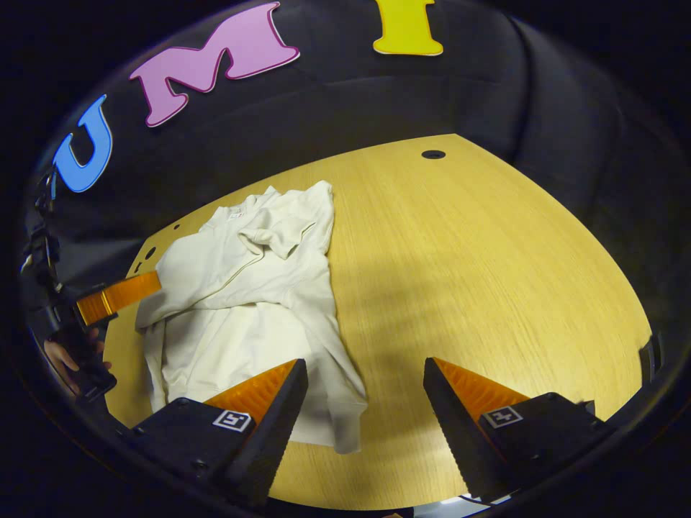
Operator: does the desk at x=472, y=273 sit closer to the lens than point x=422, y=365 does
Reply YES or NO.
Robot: NO
